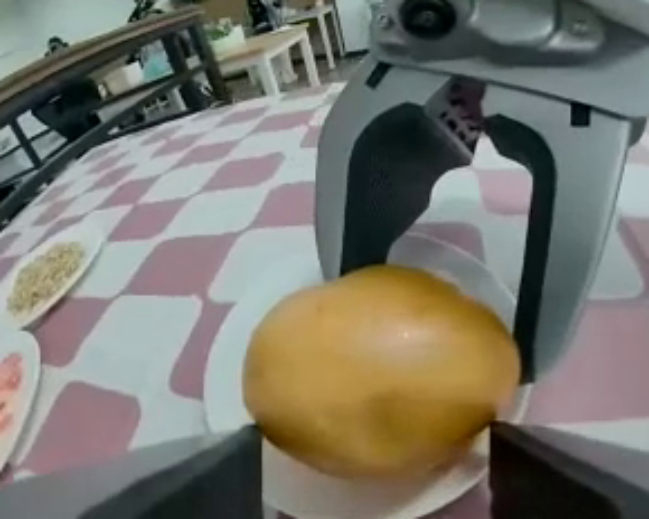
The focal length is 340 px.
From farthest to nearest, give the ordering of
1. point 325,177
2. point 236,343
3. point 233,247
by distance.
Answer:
point 233,247, point 236,343, point 325,177

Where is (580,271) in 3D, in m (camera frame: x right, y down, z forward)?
(0.081, 0.004, 0.089)

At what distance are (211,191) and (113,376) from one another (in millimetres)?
205

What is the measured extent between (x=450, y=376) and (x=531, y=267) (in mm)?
45

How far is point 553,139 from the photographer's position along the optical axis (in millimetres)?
89

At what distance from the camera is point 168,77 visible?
1351mm

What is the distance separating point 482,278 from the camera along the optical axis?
160 mm

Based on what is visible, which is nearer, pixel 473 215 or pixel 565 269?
pixel 565 269

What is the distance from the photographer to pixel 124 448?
0.154 meters

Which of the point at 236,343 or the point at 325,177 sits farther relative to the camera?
the point at 236,343

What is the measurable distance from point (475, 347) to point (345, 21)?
4926 mm

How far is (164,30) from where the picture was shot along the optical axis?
99.5cm

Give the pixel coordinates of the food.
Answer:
(383, 370)

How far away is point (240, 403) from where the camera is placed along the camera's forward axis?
0.488ft

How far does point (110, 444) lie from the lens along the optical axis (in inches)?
6.20

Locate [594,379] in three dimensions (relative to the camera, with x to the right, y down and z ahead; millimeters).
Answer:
(118, 54, 116)

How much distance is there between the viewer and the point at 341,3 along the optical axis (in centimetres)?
373.3
